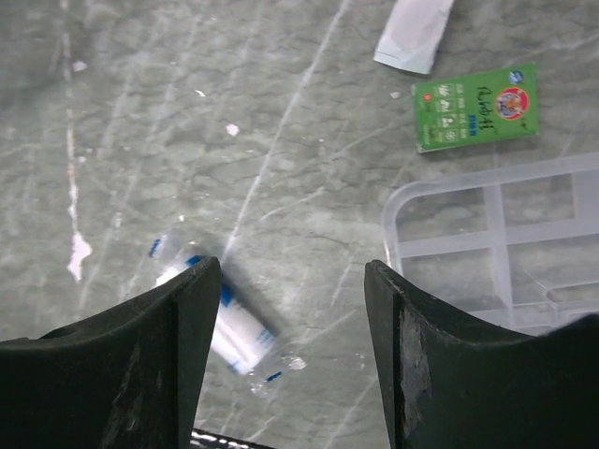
Query: Sorting the tube and the divided tray insert by pixel row counted from the top, smallest first, which ends up first in the list: the tube or the divided tray insert?
Result: the divided tray insert
Query: If the tube and the green packet at (475, 106) traded places, would the green packet at (475, 106) end up to the right or left of the tube?
Result: left
Query: Cropping slivers off the image's upper edge, which object is lost sooner, the tube or the green packet at (475, 106)?
Result: the green packet
Query: If the robot kept only the left half of the image, would the divided tray insert still be visible?
Result: no
Query: To get the divided tray insert sliding away from the white sachet at (414, 33), which side of it do I hit, right or left, camera view?
Result: left
Query: Asked to hand over the right-hand one of the two as seen in the picture, which would you give, the green packet at (475, 106) or the tube?
Result: the green packet
